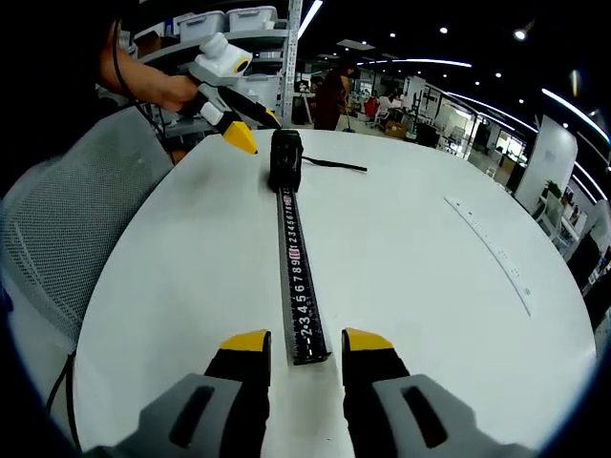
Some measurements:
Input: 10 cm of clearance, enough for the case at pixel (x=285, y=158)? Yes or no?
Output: yes
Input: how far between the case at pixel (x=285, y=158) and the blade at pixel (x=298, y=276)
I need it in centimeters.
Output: 16.7 cm
